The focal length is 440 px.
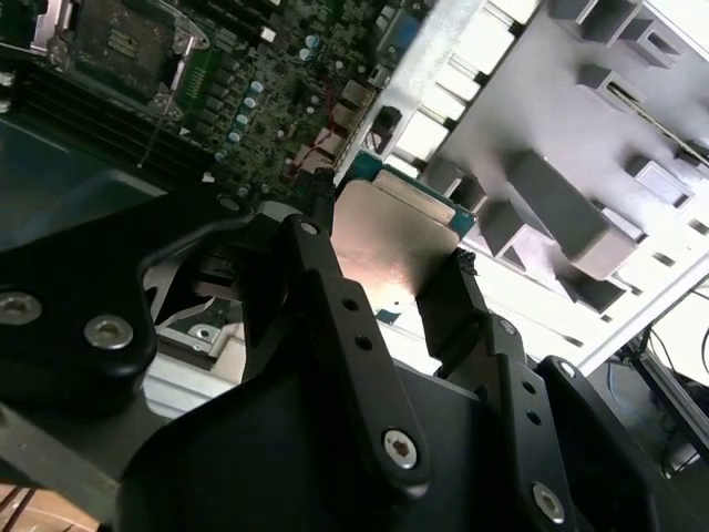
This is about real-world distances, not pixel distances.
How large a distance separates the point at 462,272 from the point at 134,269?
0.097 metres

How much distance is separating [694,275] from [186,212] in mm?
498

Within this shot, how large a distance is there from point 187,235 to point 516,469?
0.074m

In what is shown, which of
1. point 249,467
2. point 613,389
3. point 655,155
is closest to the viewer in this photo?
point 249,467

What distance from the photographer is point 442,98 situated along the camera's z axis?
339 millimetres

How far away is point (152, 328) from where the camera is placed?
6.7 centimetres

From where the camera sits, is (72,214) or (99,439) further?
(72,214)

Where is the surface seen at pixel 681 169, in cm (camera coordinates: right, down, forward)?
(27.4, -7.9, 36.1)

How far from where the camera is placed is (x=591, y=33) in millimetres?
292

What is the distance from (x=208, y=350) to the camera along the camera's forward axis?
248 mm

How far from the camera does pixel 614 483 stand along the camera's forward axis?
0.282 ft

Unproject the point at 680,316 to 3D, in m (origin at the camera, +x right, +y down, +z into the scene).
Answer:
(1.028, 0.164, 1.361)

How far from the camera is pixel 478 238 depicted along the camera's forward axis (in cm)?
39.8

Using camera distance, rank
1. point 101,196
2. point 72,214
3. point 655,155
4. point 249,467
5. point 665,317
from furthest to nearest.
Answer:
point 665,317
point 655,155
point 101,196
point 72,214
point 249,467

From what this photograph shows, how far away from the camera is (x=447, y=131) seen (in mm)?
351

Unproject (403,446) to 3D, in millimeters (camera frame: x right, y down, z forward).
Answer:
(7, 26, 63)

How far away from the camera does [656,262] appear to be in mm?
419

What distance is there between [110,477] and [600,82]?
35.7cm

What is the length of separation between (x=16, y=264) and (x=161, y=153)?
0.984ft

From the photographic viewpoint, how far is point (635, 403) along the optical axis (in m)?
1.816

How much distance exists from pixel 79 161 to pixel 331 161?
0.195 m

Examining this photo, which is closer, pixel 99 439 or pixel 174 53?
pixel 99 439

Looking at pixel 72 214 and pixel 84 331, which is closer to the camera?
pixel 84 331
